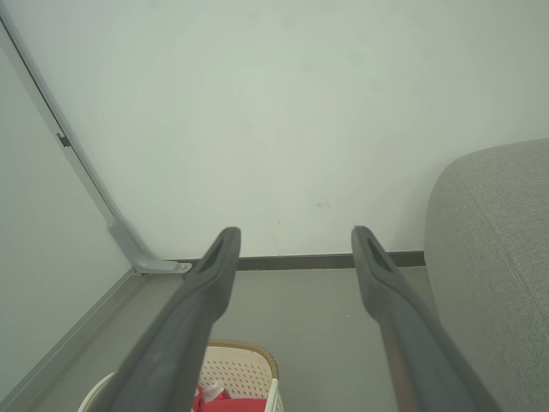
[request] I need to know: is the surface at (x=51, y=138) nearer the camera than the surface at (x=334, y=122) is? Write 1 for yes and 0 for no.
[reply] 0
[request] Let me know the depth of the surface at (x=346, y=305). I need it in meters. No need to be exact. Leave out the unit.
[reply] 0.64
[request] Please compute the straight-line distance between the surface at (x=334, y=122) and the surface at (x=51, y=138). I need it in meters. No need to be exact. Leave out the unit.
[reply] 0.70
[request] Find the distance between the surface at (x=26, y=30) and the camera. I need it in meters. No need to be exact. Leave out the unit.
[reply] 0.68
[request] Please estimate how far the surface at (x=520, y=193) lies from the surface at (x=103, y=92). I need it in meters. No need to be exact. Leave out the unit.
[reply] 0.83
